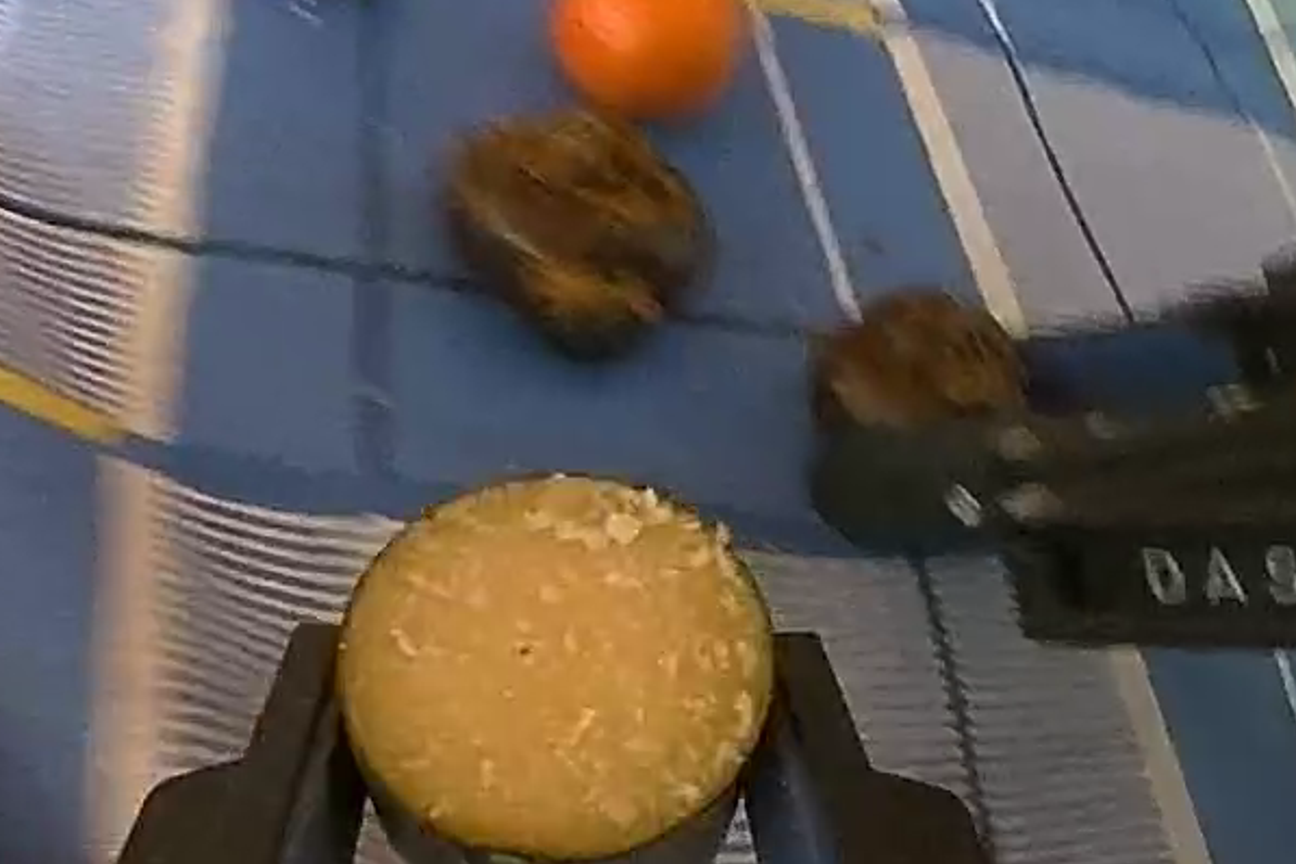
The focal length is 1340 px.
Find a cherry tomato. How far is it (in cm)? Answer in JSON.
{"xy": [650, 11], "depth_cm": 25.8}
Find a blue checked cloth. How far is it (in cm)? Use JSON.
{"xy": [83, 335], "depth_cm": 19.9}
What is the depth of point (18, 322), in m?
0.191
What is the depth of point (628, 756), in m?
0.100
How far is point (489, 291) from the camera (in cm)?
23.4
